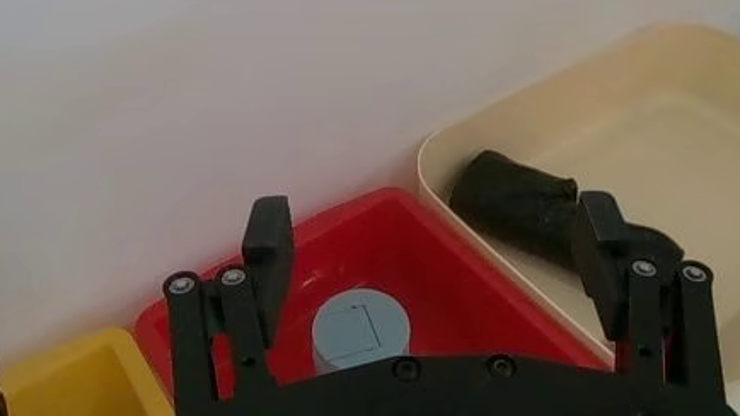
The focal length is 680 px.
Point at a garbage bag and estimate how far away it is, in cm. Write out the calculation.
Position in the image: (537, 213)
Edges: (506, 244), (534, 168)
Span in pixels = √((534 - 506)² + (244 - 168)²) = 81 px
Actual span ≈ 5.8 cm
Depth = focal length × actual span / span in pixels = 680 × 5.8 / 81 = 48.7 cm
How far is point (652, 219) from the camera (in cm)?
53.0
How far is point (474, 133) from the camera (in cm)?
50.6
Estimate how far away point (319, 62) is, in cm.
38.0
